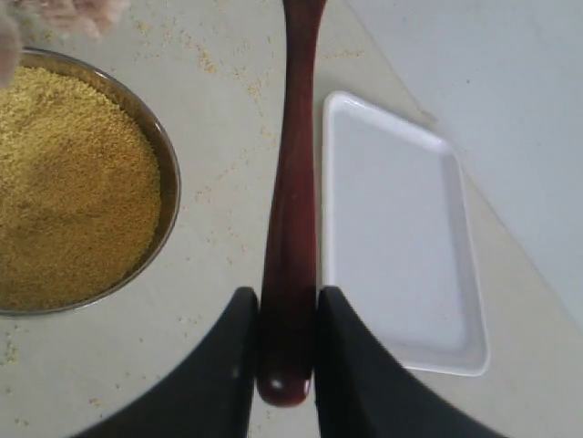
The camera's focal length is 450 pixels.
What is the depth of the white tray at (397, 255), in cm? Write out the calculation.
True span ≈ 27.3 cm
Opposite edges: (372, 105), (414, 368)
Apparent span = √((414 − 372)² + (368 − 105)²) = 266 px
Depth = focal length × true span ÷ apparent span = 450 × 27.3 ÷ 266 = 46.2 cm
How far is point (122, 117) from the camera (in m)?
0.274
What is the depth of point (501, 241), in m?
0.555
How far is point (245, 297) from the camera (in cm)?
10.8
